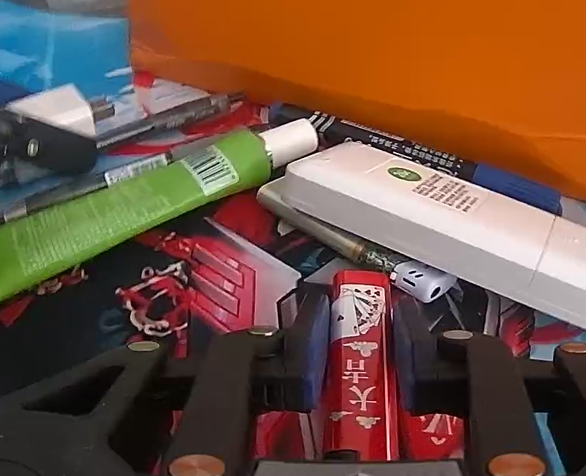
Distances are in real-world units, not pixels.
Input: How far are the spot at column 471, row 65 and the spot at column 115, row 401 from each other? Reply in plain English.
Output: Taking depth into account, the spot at column 471, row 65 and the spot at column 115, row 401 are 19.4 centimetres apart.
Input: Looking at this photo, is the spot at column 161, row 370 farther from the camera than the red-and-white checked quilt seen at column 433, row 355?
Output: I can't spot any red-and-white checked quilt.
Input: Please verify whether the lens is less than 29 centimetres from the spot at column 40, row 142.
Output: Yes
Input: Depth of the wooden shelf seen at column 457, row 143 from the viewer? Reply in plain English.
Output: The camera can't see the wooden shelf from here.
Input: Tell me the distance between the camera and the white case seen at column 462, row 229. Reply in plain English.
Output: The picture puts the white case seen at column 462, row 229 at a depth of 16.9 centimetres.
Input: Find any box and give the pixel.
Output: column 397, row 47
